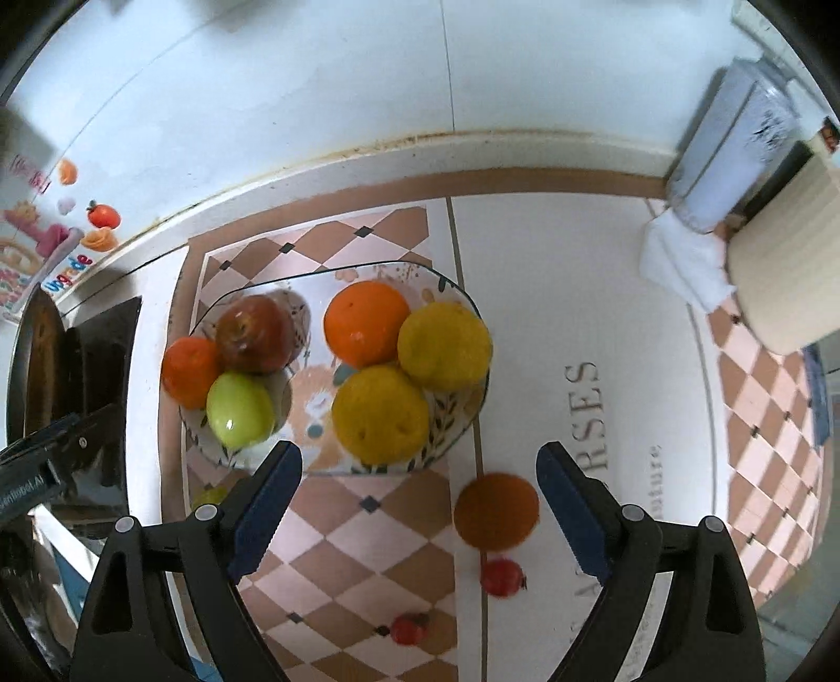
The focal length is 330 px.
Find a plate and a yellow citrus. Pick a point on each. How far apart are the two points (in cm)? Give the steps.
Plate: pixel (461, 421), depth: about 21.4 cm
Yellow citrus: pixel (443, 345), depth: about 18.3 cm
Difference in the image plane: about 5.1 cm
Depth difference = 21.4 - 18.3 = 3.1 cm
Distance = sqrt(difference in the image plane^2 + depth difference^2) = sqrt(5.1^2 + 3.1^2) = 6.0 cm
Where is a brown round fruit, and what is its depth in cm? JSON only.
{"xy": [496, 510], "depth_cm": 17.7}
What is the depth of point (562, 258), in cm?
26.1
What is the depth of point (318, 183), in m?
0.295
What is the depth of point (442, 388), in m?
0.194
